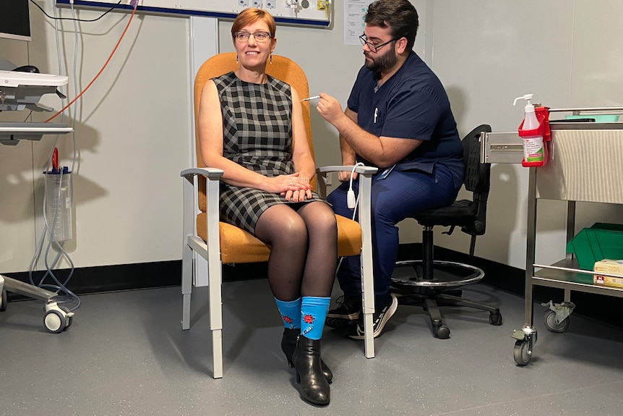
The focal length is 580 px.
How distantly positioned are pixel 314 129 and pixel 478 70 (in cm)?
87

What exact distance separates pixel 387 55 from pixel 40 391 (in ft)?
5.34

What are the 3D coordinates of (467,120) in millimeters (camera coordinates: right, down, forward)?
(789, -443, 2951)

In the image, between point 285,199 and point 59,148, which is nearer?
point 285,199

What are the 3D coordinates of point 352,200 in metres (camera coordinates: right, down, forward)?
(0.13, -0.03, 1.90)

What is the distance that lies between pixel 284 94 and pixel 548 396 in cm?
129

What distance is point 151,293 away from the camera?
2721 millimetres

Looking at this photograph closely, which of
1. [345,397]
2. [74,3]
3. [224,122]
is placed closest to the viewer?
[345,397]

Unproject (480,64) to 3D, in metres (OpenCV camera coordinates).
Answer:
(0.82, -0.70, 2.83)

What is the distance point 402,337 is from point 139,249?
135 centimetres

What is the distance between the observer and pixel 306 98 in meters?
2.24

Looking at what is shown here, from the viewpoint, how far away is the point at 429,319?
2350 mm

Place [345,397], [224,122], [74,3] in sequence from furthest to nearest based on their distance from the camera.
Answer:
[74,3] → [224,122] → [345,397]

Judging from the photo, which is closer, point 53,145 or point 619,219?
point 619,219

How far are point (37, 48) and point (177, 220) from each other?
975 mm

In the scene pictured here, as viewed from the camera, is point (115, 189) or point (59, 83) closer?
point (59, 83)

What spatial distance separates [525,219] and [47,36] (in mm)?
2246

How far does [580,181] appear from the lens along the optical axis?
1.72 m

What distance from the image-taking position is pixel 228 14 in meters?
2.76

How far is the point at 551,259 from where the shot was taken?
95.7 inches

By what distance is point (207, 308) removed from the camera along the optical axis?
2.48 m

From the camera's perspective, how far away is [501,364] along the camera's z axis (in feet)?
6.10

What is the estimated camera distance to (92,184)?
267 centimetres
